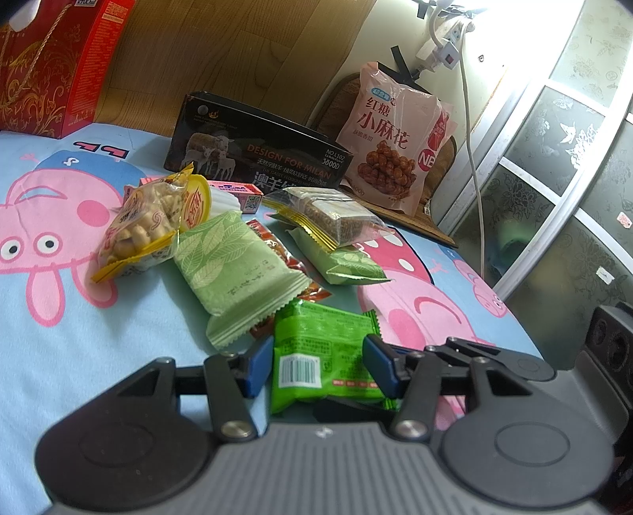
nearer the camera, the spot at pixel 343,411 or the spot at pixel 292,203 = The spot at pixel 343,411.
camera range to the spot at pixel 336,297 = 23.5 centimeters.
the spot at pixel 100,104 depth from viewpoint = 29.2 centimeters.
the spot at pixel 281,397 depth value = 12.6 centimeters.
